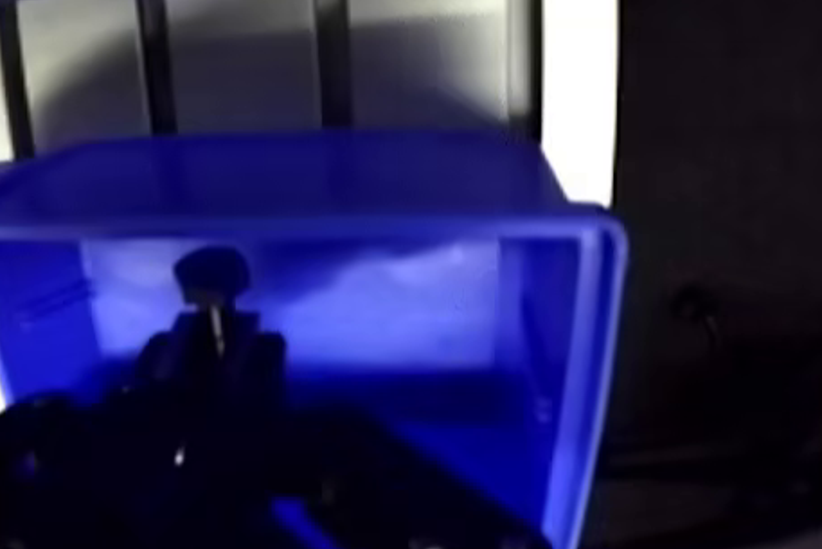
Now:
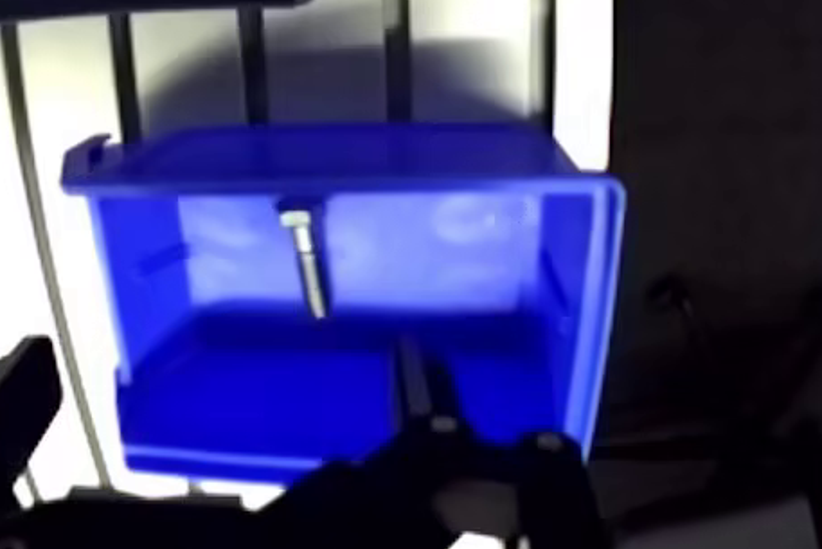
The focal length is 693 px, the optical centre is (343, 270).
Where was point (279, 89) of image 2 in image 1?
[187, 89]
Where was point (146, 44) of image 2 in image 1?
[34, 35]
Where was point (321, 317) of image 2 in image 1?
hidden
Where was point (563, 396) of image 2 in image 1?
[539, 502]
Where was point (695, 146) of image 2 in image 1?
[721, 153]
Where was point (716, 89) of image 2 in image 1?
[744, 92]
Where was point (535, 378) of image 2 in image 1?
[511, 461]
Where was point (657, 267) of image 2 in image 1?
[680, 280]
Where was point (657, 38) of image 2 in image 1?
[682, 38]
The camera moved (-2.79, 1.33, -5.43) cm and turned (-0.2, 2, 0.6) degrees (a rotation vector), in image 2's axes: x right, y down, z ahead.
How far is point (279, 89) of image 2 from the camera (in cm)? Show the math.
In image 1: (187, 89)
Lens distortion: too large to triangulate
Depth by eye ≈ 23.7 cm
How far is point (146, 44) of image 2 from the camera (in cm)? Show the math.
In image 1: (34, 35)
Lens distortion: too large to triangulate
Depth by eye ≈ 23.5 cm
